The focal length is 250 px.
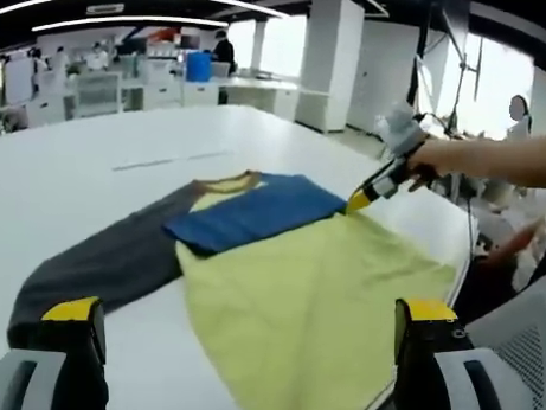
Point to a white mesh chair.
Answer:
(534, 344)

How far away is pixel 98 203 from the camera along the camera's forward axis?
348mm

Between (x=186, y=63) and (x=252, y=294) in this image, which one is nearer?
(x=252, y=294)

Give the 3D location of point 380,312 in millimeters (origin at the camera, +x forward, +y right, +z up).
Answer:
(264, 132, -129)

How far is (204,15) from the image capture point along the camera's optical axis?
5381 millimetres

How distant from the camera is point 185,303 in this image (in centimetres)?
23.8

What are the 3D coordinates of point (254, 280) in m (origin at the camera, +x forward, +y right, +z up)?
(0.282, -0.021, -0.087)

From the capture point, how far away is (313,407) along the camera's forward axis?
16.1 centimetres

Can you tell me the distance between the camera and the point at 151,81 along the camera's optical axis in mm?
2005

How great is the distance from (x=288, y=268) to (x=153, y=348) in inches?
7.29

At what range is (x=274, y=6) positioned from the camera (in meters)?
4.614

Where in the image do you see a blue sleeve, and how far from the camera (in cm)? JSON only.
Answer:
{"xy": [250, 213], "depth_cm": 38.6}

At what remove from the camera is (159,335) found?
0.647 ft

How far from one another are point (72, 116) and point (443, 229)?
256.4 cm

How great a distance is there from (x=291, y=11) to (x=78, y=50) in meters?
5.240

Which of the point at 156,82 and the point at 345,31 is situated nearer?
the point at 156,82

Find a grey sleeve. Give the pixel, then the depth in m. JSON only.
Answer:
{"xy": [108, 261], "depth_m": 0.250}

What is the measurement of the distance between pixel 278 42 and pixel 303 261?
248.60 inches

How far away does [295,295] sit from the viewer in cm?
27.2

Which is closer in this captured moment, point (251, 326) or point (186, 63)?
point (251, 326)

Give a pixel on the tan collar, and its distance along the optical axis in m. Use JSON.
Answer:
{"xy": [232, 184], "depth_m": 0.473}

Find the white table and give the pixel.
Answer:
(1,202)
